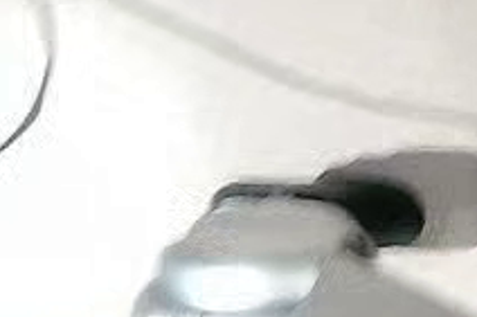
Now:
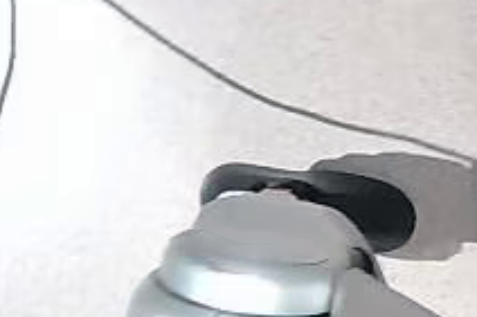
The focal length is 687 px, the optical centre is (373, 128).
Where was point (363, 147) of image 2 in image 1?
[368, 153]
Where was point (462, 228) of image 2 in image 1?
[476, 216]
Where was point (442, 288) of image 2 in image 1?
[471, 278]
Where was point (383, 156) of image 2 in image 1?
[389, 158]
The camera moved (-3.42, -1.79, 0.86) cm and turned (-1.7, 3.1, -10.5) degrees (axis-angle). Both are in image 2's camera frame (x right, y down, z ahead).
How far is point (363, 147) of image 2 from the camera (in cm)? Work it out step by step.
Match in image 1: (368, 153)
Lens distortion: small
Corrected for the turn = (368, 153) rotated by (1.7, -3.1, 10.5) degrees = (328, 128)
Disparity in x = 328 - 363 = -35 px
Pixels from centre = 328 - 373 = -45 px
Depth = (focal length * move right - pixels from centre * move ahead) / disparity = (687 * (-3.42) - (-45) * 0.86) / (-35) = (-2349.54 - (-38.7)) / (-35) = -2310.84 / (-35) = 66.0 cm
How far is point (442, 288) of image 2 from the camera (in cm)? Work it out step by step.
Match in image 1: (471, 278)
Lens distortion: small
Corrected for the turn = (471, 278) rotated by (1.7, -3.1, 10.5) degrees = (406, 268)
Disparity in x = 406 - 442 = -36 px
Pixels from centre = 406 - 373 = 33 px
Depth = (focal length * move right - pixels from centre * move ahead) / disparity = (687 * (-3.42) - 33 * 0.86) / (-36) = (-2349.54 - 28.38) / (-36) = -2377.92 / (-36) = 66.1 cm
